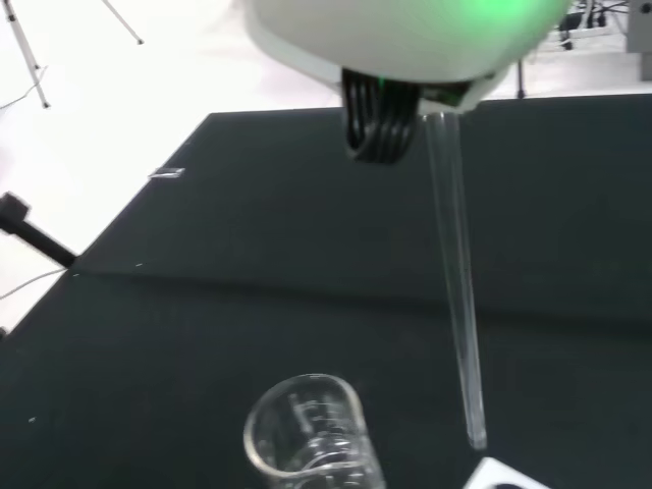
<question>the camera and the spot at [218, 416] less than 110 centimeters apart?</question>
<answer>Yep.</answer>
